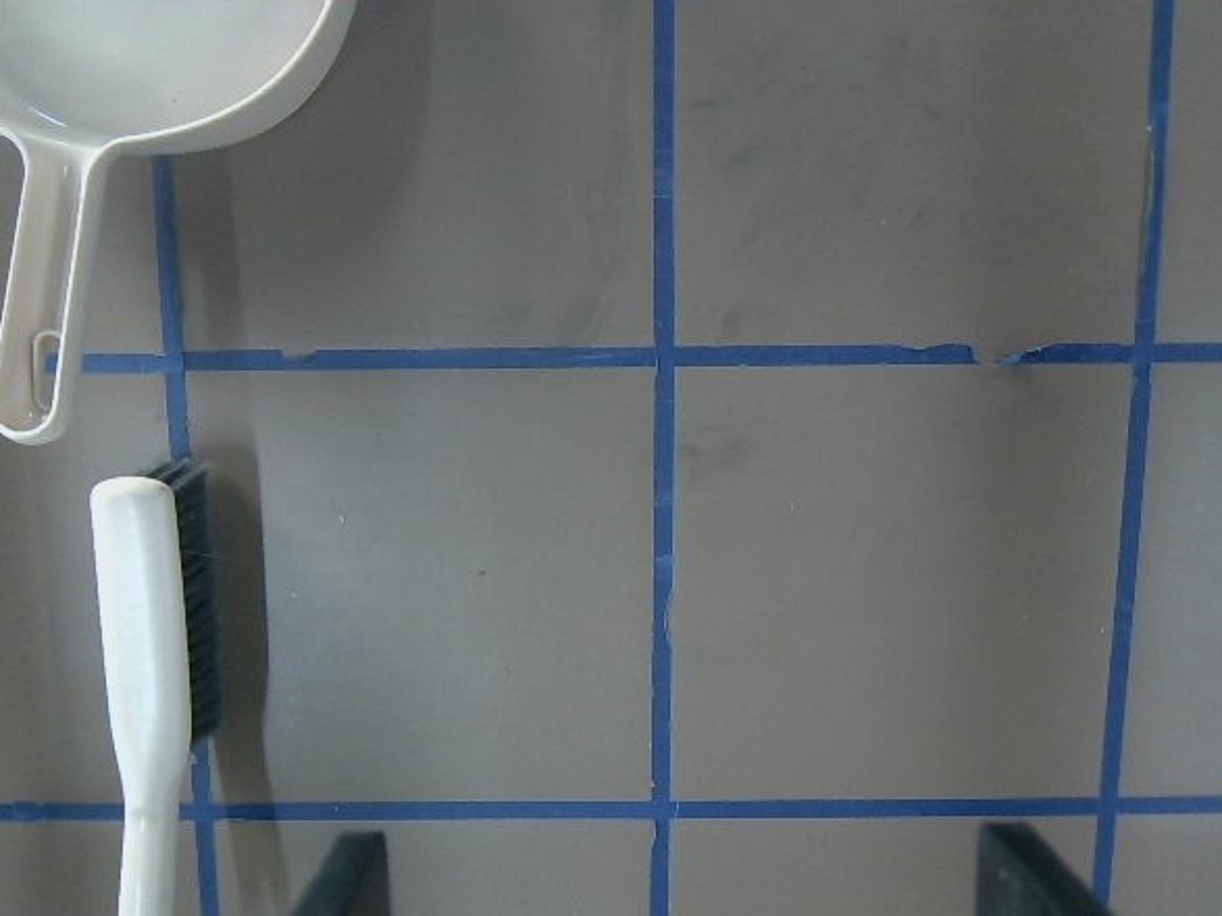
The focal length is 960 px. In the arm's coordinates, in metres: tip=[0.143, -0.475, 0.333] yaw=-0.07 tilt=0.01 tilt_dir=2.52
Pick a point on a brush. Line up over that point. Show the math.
Brush: pixel (150, 519)
Going straight down, the gripper lands at: (640, 557)
Offset right in the image ≈ -0.222 m
Offset up in the image ≈ 0.030 m
Image right, in the arm's axes = (cos(yaw), sin(yaw)) = (cos(-0.07), sin(-0.07)) = (0.998, -0.070)
Image up, in the arm's axes = (-sin(yaw), cos(yaw)) = (0.070, 0.998)
Move = offset right · image right + offset up · image up = -0.222 · (0.998, -0.070) + 0.030 · (0.070, 0.998) = (-0.219, 0.045) m
Goal = tip + move = (0.143, -0.475) + (-0.219, 0.045) = (-0.076, -0.430) m
Length of the move = √((-0.219)² + 0.045²) = 0.224 m
Already lined up (within 0.02 m)? 0.224 ≥ 0.02, so no
